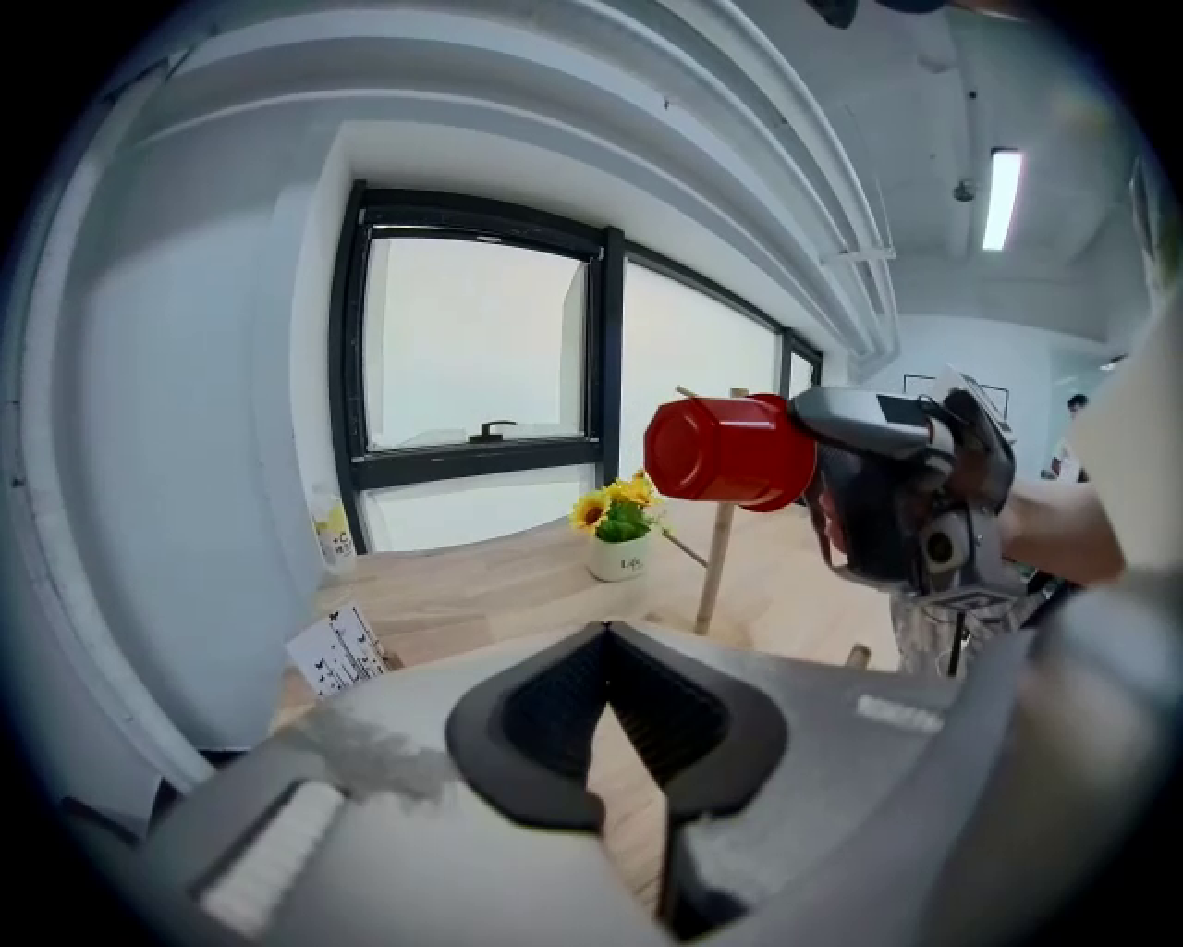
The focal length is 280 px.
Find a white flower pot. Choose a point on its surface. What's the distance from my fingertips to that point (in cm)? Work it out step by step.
Where the fingertips would meet: at (616, 605), depth: about 11.0 cm
White flower pot: at (610, 561), depth: about 48.8 cm
Forward = object depth - fingertip depth = 48.8 - 11.0 = 37.8 cm
Right of the fingertips: about 1.7 cm
Down from the fingertips: about 9.7 cm
Distance = sqrt(forward^2 + right^2 + down^2) = sqrt(37.8^2 + 1.7^2 + 9.7^2) = 39.1 cm
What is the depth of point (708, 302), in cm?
132.6
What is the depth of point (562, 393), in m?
1.04
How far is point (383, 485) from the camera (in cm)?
71.5
